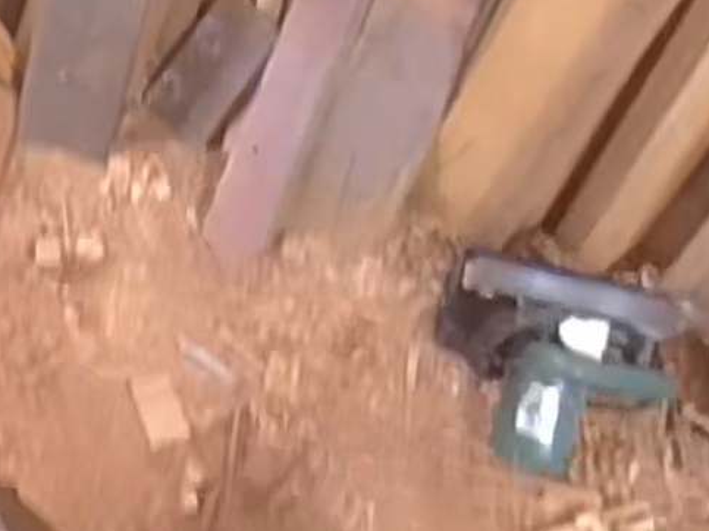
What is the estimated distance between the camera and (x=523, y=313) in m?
1.31

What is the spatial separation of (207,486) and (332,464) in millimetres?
142

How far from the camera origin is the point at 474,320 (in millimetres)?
1373

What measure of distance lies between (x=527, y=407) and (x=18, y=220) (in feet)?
2.07

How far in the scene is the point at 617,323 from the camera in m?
1.25

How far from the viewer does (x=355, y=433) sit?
135.1 centimetres

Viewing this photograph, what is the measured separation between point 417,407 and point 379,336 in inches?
3.67

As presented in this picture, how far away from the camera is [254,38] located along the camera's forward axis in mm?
1415

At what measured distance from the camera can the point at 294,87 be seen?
138.8 centimetres

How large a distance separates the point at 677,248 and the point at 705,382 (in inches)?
6.00

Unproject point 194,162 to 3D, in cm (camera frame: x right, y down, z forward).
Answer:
(-20.1, -13.0, 146.1)

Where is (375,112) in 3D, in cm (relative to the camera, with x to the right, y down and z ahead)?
(2.4, -18.3, 140.1)

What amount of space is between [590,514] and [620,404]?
0.14 metres

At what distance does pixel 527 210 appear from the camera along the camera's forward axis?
4.599ft

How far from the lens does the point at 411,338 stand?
4.577 ft

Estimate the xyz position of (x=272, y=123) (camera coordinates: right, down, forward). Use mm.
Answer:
(-99, -169, 1395)

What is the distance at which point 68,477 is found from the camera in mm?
1275

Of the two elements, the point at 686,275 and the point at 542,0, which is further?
the point at 686,275

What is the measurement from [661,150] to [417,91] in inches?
11.29
